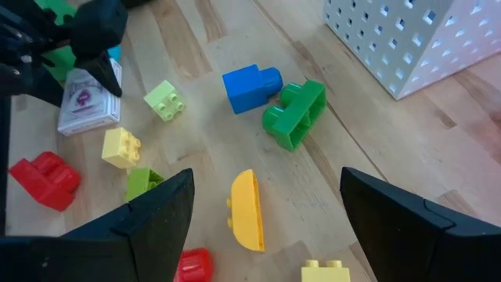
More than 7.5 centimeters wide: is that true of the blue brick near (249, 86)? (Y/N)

N

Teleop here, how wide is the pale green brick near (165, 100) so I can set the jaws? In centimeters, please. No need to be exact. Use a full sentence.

In reality, the pale green brick near (165, 100) is 3 centimeters wide.

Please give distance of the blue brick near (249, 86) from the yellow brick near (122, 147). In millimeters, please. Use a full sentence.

A straight line from the blue brick near (249, 86) to the yellow brick near (122, 147) would be 140 millimeters long.

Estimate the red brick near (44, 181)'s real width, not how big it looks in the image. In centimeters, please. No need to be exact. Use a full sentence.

A gripper closing on the red brick near (44, 181) needs an opening of about 6 centimeters.

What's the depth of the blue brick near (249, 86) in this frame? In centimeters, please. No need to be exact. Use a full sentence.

From the lens, the blue brick near (249, 86) is about 25 centimeters away.

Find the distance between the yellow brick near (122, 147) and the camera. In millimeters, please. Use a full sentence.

Seen from the camera, the yellow brick near (122, 147) lies at a depth of 253 millimeters.

